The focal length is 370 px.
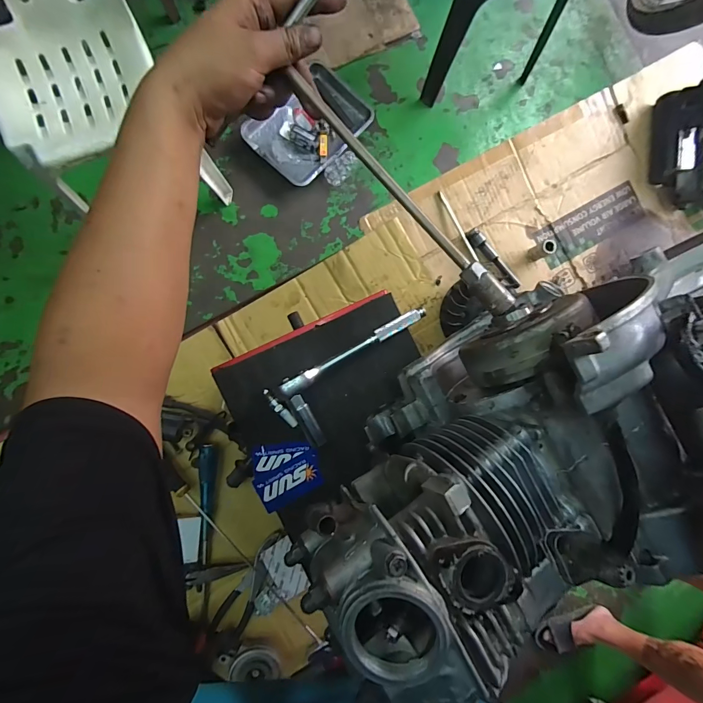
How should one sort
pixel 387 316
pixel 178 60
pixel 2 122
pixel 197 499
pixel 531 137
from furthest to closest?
pixel 2 122, pixel 531 137, pixel 197 499, pixel 387 316, pixel 178 60

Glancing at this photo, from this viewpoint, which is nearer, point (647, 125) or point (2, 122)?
point (647, 125)

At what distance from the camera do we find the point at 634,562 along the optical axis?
25.9cm

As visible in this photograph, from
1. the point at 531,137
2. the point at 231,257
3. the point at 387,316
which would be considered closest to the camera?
the point at 387,316

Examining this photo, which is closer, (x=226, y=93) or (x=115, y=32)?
(x=226, y=93)

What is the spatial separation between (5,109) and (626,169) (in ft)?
4.396

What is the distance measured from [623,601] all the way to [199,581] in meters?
1.547

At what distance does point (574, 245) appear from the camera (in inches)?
24.76

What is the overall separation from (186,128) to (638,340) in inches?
13.57

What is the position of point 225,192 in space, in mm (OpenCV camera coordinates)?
(-430, -542, 1248)

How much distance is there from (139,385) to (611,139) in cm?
80.4

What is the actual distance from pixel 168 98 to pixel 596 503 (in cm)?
42.1

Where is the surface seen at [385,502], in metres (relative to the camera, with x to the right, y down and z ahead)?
(0.025, 0.113, 0.273)

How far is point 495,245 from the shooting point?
2.018ft

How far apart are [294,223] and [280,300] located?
80.9 centimetres

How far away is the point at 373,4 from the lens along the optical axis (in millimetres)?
1344

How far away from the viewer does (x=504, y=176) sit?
0.610m

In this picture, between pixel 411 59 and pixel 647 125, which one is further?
pixel 411 59

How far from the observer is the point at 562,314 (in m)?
0.266

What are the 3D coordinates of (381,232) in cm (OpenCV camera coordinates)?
(4.7, -18.8, 58.0)

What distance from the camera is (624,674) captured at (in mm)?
1269

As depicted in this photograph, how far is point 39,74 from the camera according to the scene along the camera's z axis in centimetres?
89.5

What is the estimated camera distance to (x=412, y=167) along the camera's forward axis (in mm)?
1316
